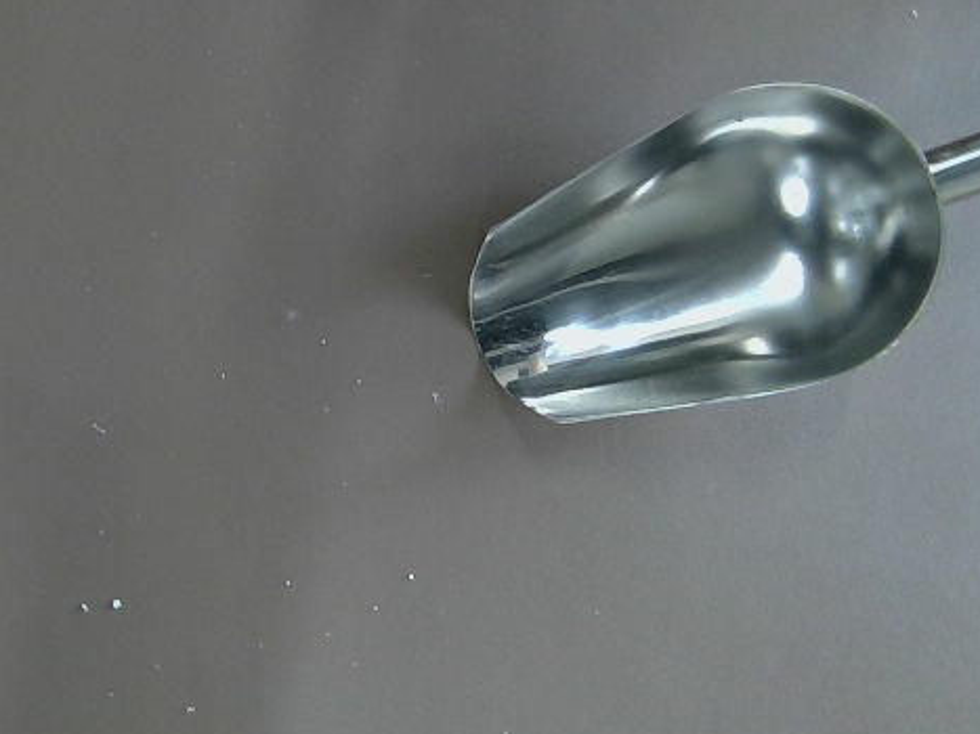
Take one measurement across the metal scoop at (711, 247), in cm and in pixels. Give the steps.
Real span ≈ 15.6 cm
Edge pixels: (470, 285), (941, 212)
Apparent span = √((941 − 470)² + (285 − 212)²) = 477 px
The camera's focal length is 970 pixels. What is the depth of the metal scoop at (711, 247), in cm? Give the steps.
Distance = focal length × real span ÷ apparent span = 970 × 15.6 ÷ 477 = 31.7 cm
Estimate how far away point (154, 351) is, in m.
0.343
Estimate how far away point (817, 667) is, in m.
0.334
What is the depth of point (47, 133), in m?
0.349
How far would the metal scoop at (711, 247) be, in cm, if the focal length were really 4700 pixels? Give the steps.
Distance = focal length × real span ÷ apparent span = 4700 × 15.6 ÷ 477 = 153.7 cm
